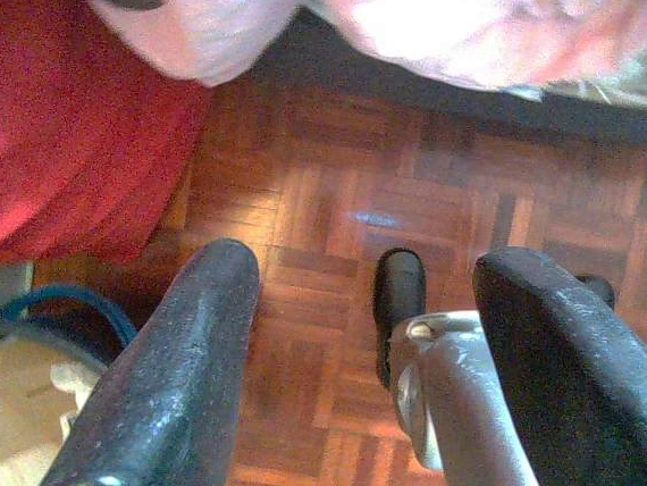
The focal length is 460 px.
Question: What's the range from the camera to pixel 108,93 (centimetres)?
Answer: 37.1

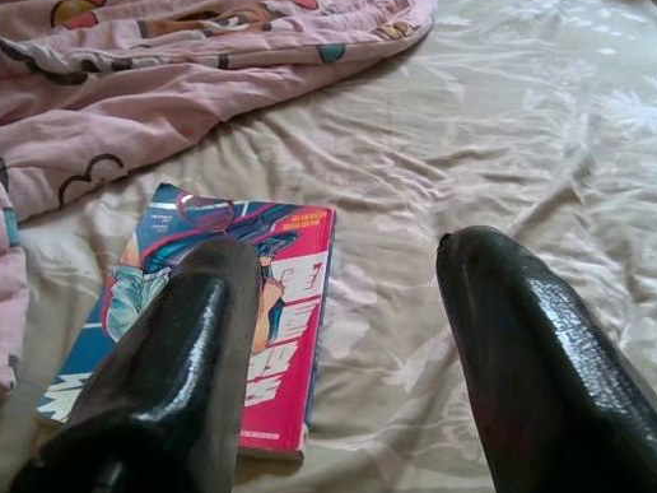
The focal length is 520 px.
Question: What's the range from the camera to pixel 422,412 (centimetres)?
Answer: 30.1

